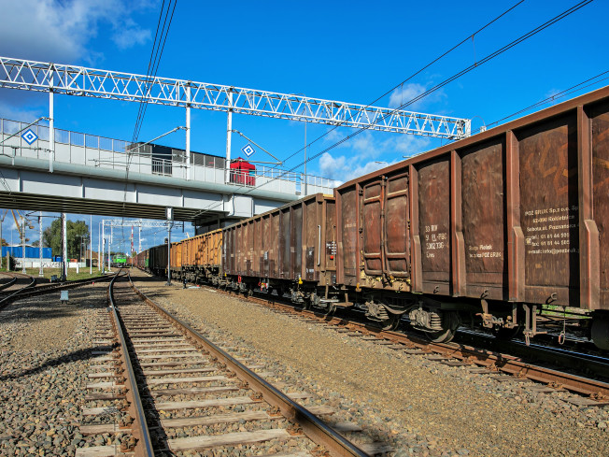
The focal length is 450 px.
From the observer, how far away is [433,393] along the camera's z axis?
5807 millimetres

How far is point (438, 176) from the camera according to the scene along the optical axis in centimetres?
778

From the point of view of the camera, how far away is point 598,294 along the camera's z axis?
17.1ft

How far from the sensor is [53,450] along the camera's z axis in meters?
3.87

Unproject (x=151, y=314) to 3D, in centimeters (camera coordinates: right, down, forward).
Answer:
(-464, 261, 1351)

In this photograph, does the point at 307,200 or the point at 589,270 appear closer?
the point at 589,270

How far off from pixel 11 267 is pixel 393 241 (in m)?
78.0

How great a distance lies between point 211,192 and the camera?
32962mm

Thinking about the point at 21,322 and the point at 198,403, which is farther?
the point at 21,322

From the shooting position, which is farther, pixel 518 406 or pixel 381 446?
pixel 518 406

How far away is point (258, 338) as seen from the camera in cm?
960

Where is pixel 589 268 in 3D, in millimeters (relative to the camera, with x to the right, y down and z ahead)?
(3248, 458, 5230)

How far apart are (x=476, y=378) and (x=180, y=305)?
12.1 meters

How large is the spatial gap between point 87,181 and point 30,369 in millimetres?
23488

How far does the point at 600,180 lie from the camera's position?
5246 mm

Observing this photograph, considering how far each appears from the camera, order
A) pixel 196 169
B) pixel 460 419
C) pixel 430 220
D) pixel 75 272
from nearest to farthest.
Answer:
pixel 460 419 → pixel 430 220 → pixel 196 169 → pixel 75 272

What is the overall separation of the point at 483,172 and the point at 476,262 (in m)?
1.36

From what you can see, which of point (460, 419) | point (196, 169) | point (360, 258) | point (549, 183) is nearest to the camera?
point (460, 419)

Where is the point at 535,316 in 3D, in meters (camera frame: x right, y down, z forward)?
(3.20, 1.22, 6.34)

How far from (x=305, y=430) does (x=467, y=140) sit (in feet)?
16.4

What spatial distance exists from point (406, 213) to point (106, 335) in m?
6.83

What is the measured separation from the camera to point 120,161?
2813 cm

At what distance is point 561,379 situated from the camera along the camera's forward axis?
5.98 meters
